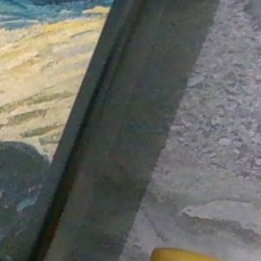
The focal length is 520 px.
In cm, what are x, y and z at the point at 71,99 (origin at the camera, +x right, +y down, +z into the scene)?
(-1.0, -0.5, 8.8)

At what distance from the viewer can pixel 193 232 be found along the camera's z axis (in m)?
0.165

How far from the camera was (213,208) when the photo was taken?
0.537 ft

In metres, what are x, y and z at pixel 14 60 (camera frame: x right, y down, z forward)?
(-0.020, -0.012, 0.089)

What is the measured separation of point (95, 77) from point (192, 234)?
3.56 inches

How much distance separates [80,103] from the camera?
0.287 ft

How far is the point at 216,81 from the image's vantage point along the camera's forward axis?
166 millimetres

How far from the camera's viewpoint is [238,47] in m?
0.165

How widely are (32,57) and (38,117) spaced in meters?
0.010

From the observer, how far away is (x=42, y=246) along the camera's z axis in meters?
0.087

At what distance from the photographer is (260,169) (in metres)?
0.162

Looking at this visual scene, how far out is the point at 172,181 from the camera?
16.7 centimetres

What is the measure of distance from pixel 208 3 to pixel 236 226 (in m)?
0.068

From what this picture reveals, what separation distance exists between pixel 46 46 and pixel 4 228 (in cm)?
3.2

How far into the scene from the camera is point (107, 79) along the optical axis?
0.087m

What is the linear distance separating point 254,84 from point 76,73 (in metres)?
0.089

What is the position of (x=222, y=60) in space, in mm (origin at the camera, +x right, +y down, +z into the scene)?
(28, -22, 166)
